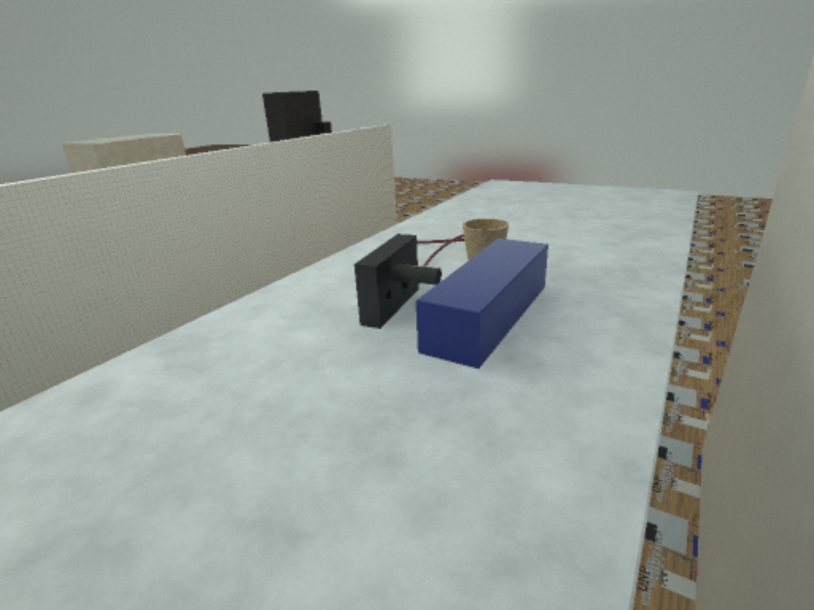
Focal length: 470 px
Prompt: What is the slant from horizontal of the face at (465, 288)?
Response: 0 deg

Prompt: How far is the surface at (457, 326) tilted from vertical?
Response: 0 deg

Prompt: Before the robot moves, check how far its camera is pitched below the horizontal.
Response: 25 deg

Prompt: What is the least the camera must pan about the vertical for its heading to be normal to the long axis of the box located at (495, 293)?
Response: 59 deg

